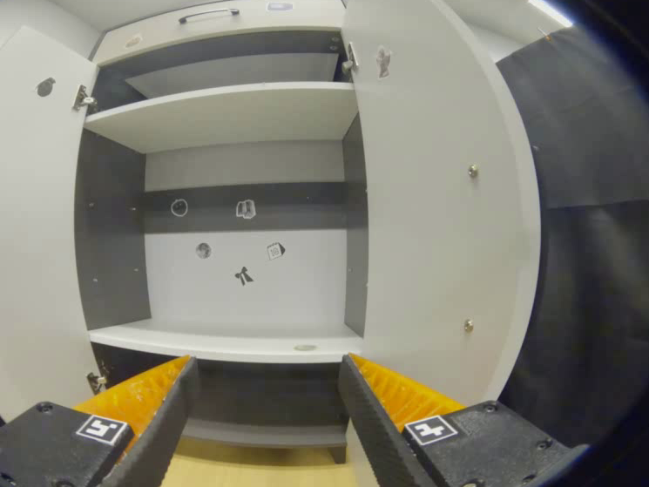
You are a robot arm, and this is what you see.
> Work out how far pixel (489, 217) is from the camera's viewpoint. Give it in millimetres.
131 millimetres.
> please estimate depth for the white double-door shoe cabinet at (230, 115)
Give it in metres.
0.432 metres.
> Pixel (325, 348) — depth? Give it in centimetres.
43.3 centimetres.
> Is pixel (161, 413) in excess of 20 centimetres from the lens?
No.
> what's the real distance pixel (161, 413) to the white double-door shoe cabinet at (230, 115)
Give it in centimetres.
50.2 centimetres.
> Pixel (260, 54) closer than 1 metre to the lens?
Yes.
